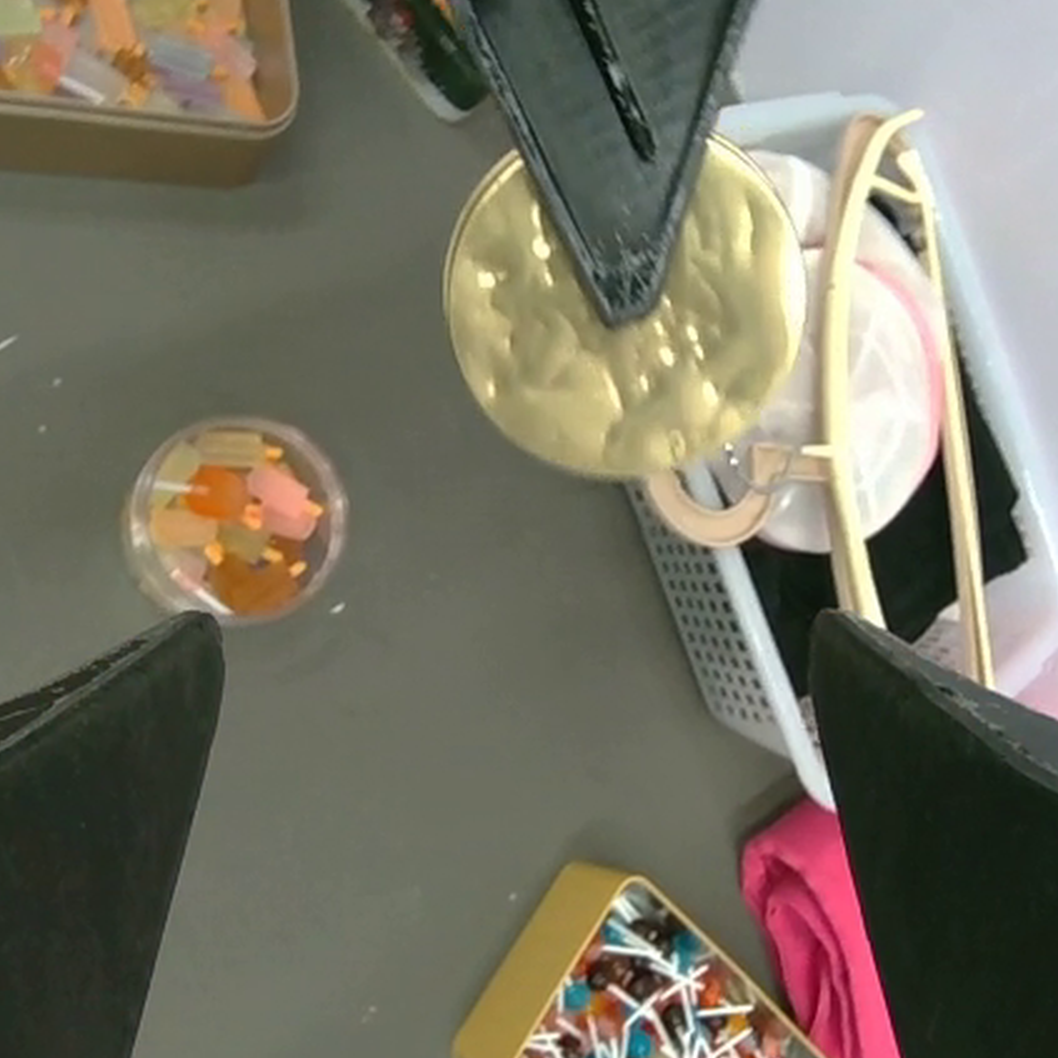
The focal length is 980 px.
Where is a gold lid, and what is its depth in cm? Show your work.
Position in the image: (631, 401)
Edge pixels: (452, 324), (803, 297)
Size in the image = √((803 − 452)² + (324 − 297)²) = 352 px
Real size ≈ 8.0 cm
Depth = focal length × real size / size in the image = 980 × 8.0 / 352 = 22.3 cm
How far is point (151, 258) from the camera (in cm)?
43.6
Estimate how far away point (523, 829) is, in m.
0.493
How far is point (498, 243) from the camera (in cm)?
21.5
